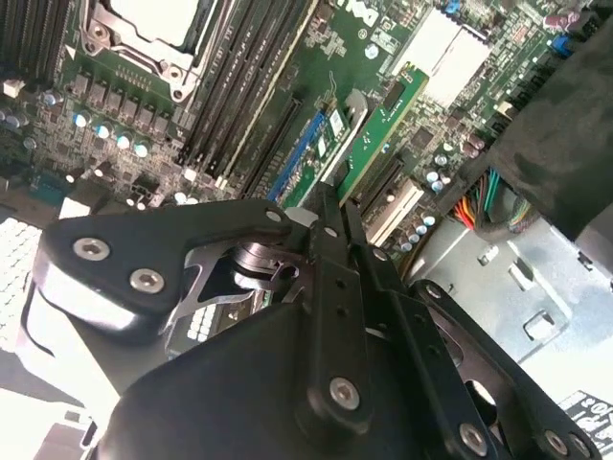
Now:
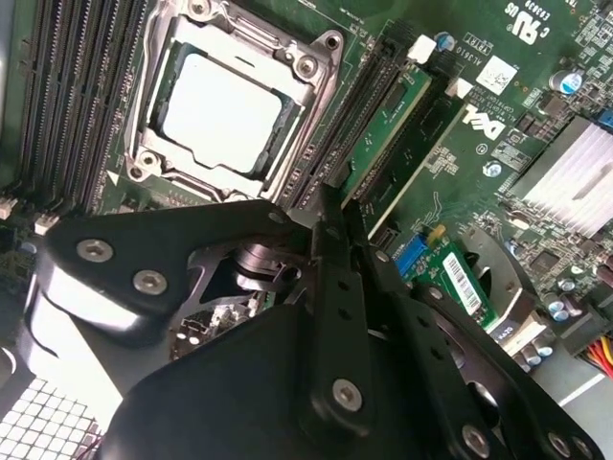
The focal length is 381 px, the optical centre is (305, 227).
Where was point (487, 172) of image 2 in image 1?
[368, 54]
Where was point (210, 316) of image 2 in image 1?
[155, 188]
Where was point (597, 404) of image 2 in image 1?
[459, 252]
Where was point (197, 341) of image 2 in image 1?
[144, 208]
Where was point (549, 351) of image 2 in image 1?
[432, 220]
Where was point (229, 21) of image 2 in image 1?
out of view
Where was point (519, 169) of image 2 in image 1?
[393, 52]
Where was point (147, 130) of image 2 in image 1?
[97, 5]
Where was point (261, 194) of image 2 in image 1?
[192, 69]
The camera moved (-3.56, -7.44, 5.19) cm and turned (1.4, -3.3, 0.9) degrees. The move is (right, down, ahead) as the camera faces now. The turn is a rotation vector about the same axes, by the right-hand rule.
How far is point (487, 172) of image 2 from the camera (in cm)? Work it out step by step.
In image 1: (368, 54)
Lens distortion: small
With the camera's turn undone = (368, 54) rotated by (-1.4, 3.3, -0.9) degrees = (387, 62)
Disparity in y = 62 - 172 = -110 px
Pixels from centre = 62 - 227 = -165 px
Depth = (focal length * move down - pixels from centre * move ahead) / disparity = (381 * (-7.44) - (-165) * 5.19) / (-110) = (-2834.64 - (-856.35)) / (-110) = -1978.29 / (-110) = 18.0 cm
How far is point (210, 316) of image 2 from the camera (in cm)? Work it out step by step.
In image 1: (155, 188)
Lens distortion: small
With the camera's turn undone = (155, 188) rotated by (-1.4, 3.3, -0.9) degrees = (180, 200)
Disparity in y = 200 - 316 = -116 px
Pixels from centre = 200 - 227 = -27 px
Depth = (focal length * move down - pixels from centre * move ahead) / disparity = (381 * (-7.44) - (-27) * 5.19) / (-116) = (-2834.64 - (-140.13)) / (-116) = -2694.51 / (-116) = 23.2 cm
